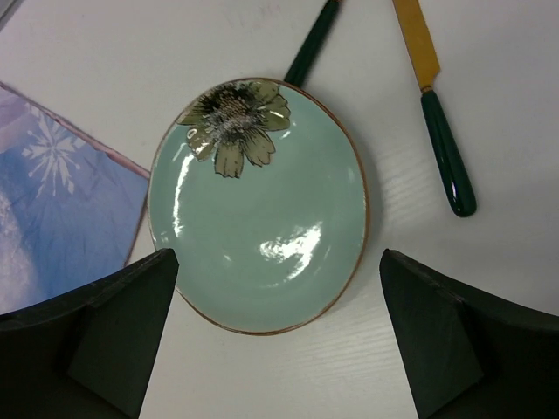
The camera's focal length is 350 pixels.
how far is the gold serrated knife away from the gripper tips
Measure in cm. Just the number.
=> 17.3
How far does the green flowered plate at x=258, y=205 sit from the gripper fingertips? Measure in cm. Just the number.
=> 13.6
